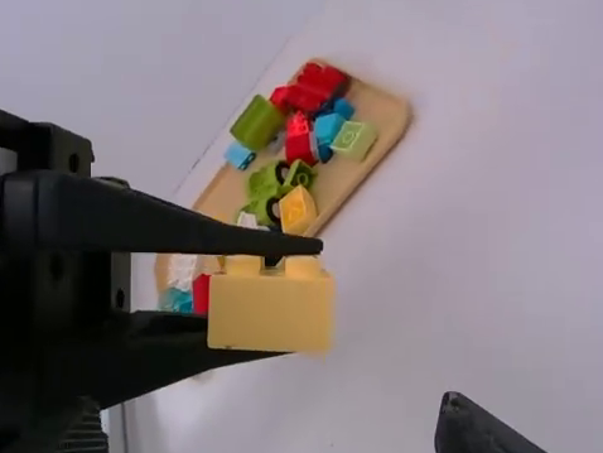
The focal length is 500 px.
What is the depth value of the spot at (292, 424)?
39.9 cm from the camera.
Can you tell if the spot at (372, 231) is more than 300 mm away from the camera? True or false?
True.
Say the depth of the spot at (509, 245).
34.3 cm from the camera.
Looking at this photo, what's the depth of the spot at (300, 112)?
About 59.5 cm from the camera.
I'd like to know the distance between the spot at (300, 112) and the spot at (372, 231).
About 21.6 cm.
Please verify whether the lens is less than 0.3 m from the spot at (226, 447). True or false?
False.
